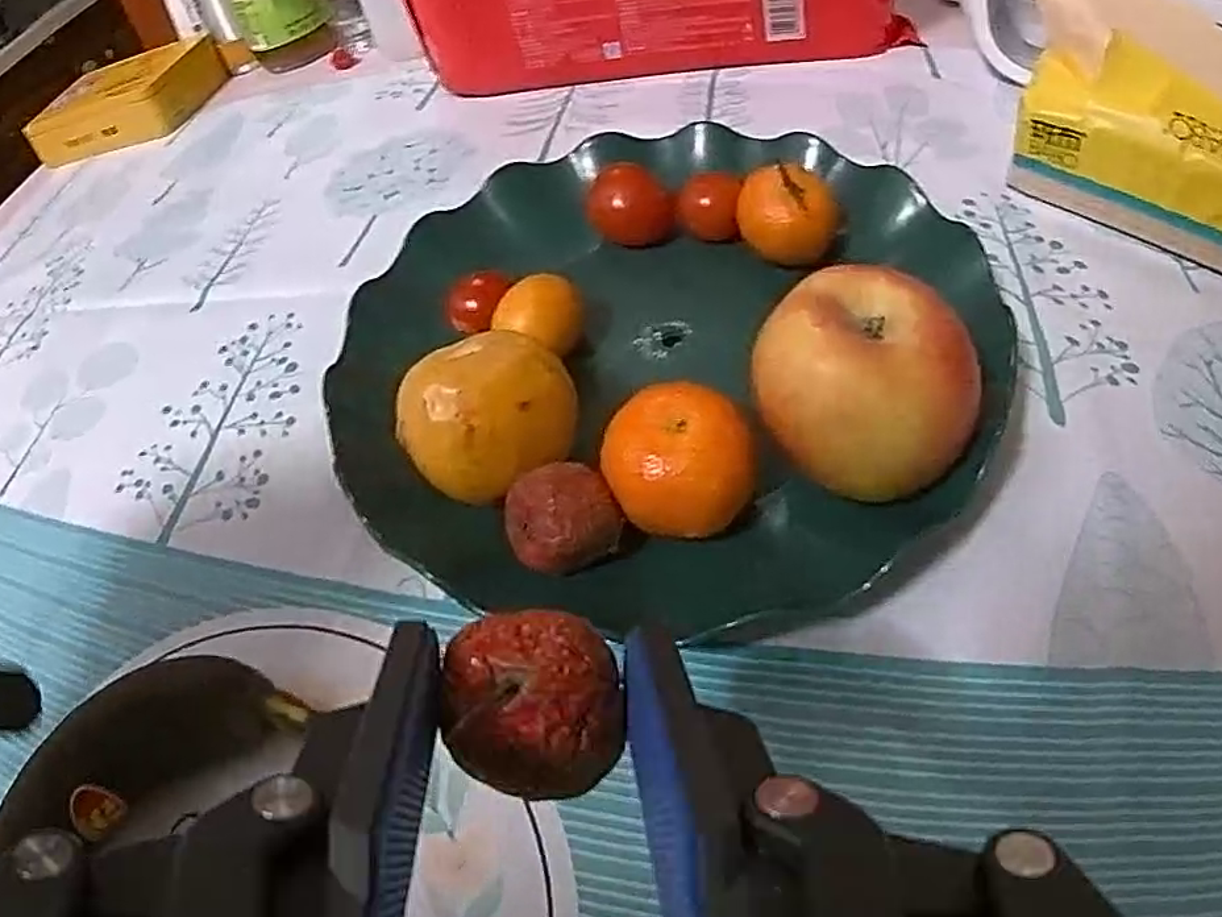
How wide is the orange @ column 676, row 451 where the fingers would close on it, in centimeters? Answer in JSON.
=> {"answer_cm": 4.4}
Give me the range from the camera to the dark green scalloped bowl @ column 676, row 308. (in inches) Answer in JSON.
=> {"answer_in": 11.8}
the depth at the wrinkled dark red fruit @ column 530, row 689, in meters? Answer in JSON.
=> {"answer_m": 0.112}
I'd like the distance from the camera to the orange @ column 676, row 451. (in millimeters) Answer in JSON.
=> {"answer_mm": 218}
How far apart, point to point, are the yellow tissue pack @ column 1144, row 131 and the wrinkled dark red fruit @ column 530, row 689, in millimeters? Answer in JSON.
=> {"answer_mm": 326}
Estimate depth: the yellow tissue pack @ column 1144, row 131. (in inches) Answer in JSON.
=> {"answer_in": 9.5}
